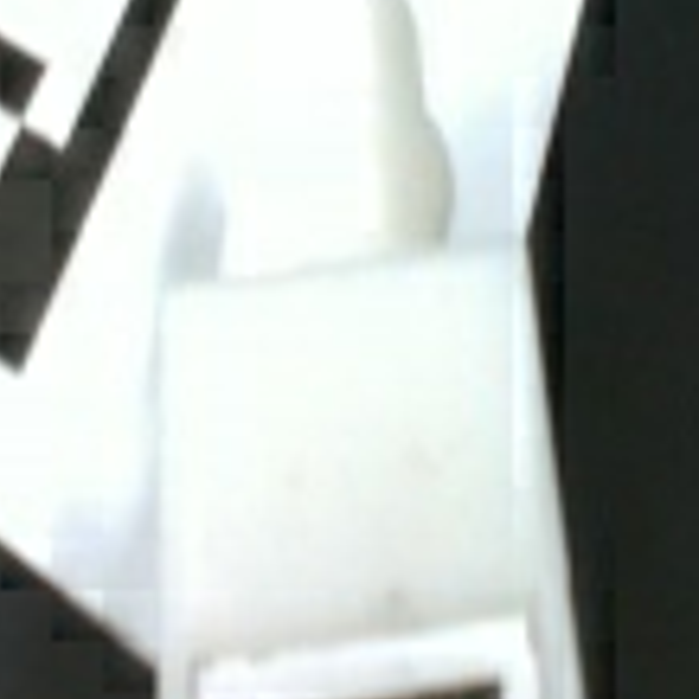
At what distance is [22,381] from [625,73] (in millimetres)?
77

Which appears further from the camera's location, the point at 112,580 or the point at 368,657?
the point at 112,580

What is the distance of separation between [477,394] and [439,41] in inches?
2.29

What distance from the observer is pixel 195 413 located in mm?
79

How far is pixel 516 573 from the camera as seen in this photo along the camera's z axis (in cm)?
7.4

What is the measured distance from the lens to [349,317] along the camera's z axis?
0.265ft

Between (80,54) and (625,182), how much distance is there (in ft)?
0.228

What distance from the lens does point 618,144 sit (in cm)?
12.5

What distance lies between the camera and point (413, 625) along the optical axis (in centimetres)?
7.4

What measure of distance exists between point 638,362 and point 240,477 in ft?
0.184

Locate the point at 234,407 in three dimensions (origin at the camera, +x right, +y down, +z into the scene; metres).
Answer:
(-0.009, 0.003, 0.079)

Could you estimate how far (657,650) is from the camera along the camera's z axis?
10.4 cm

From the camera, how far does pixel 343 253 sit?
8.5 cm

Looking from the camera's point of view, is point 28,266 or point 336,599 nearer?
point 336,599

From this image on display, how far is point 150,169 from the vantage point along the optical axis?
4.93 inches

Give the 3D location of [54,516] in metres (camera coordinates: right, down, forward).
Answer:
(-0.032, 0.010, 0.110)

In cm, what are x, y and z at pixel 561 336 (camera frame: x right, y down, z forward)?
(2.4, -0.1, 11.6)

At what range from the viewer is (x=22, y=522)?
0.110 meters

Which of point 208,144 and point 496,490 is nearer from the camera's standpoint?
point 496,490
